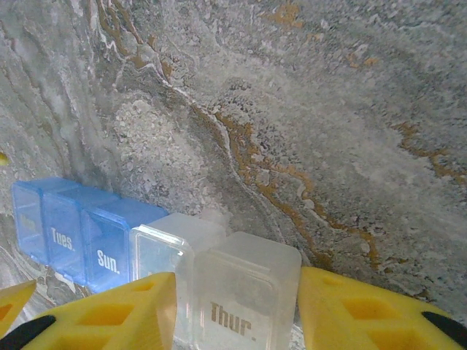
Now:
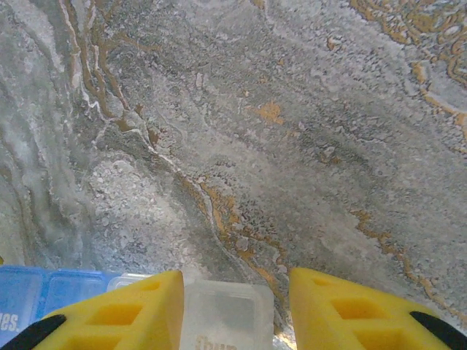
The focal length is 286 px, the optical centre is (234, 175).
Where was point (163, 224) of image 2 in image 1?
[182, 164]
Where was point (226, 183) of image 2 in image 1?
[242, 109]
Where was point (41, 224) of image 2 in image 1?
[79, 174]
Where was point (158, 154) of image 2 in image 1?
[173, 88]
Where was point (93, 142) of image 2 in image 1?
[114, 85]
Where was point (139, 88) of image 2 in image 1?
[149, 17]
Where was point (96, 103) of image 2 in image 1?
[113, 42]
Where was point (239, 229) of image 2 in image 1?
[259, 161]
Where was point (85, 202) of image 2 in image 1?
[112, 148]
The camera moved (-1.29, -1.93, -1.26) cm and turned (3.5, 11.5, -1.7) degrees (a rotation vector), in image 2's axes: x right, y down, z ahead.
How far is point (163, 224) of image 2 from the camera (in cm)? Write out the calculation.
Match in image 1: (182, 164)
Lens distortion: small
Without the rotation = (182, 164) rotated by (-3.5, -11.5, 1.7) degrees = (120, 179)
Disparity in y = 179 − 224 = -45 px
Pixels from centre = 179 − 175 = 4 px
Depth = (focal length × move down − pixels from centre × move ahead) / disparity = (286 × (-1.93) − 4 × (-1.26)) / (-45) = (-551.98 − (-5.04)) / (-45) = -546.94 / (-45) = 12.2 cm
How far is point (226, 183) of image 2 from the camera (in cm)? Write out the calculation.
Match in image 1: (242, 109)
Lens distortion: small
Without the rotation = (242, 109) rotated by (-3.5, -11.5, 1.7) degrees = (186, 126)
Disparity in y = 126 − 183 = -57 px
Pixels from centre = 126 − 175 = -49 px
Depth = (focal length × move down − pixels from centre × move ahead) / disparity = (286 × (-1.93) − (-49) × (-1.26)) / (-57) = (-551.98 − 61.74) / (-57) = -613.72 / (-57) = 10.8 cm
